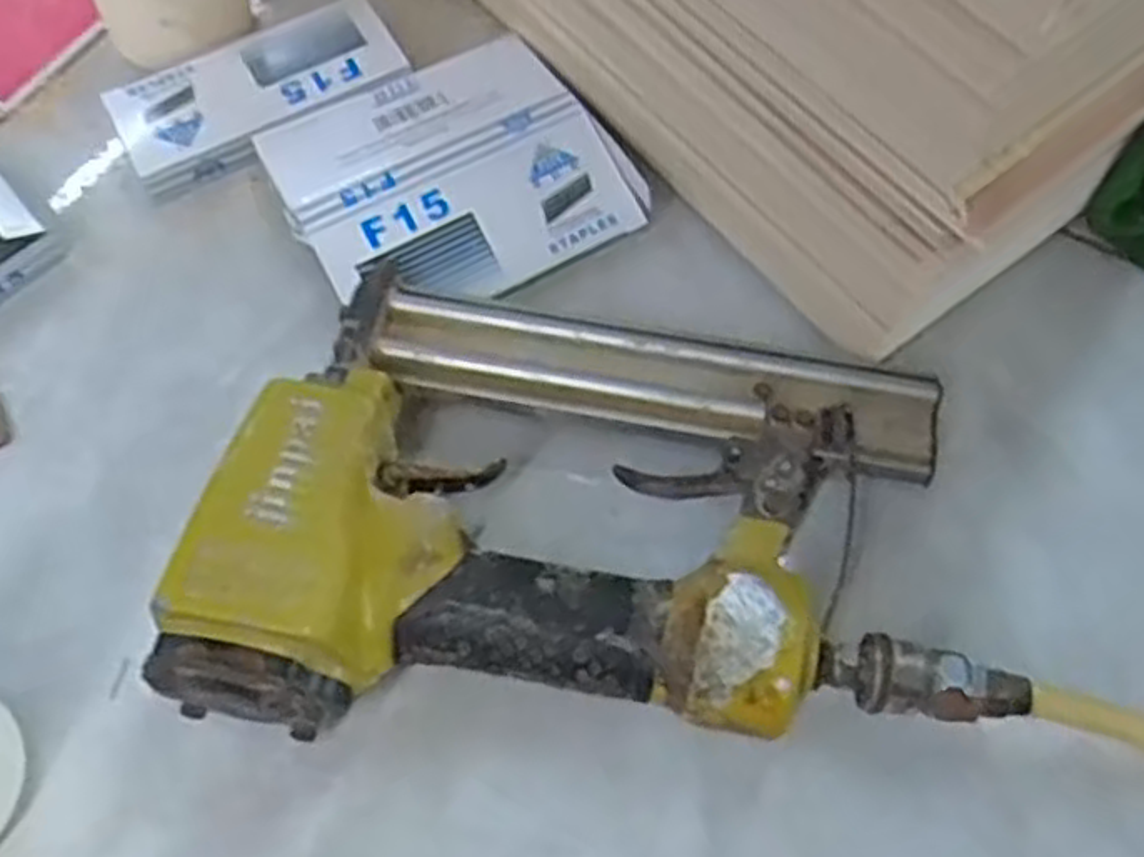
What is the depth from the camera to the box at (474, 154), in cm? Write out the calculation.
Opposite edges: (305, 244), (598, 126)
Physical span across the view ≈ 12.9 cm
Span in the image = √((598 - 305)² + (244 - 126)²) = 316 px
Focal length ≈ 1080 px
Distance = focal length · physical span / span in the image = 1080 · 12.9 / 316 = 44.1 cm
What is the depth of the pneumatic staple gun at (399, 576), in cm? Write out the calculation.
Opposite edges: (147, 681), (1028, 681)
Physical span across the view ≈ 29.2 cm
Span in the image = 1028 - 147 = 881 px
Distance = focal length · physical span / span in the image = 1080 · 29.2 / 881 = 35.8 cm
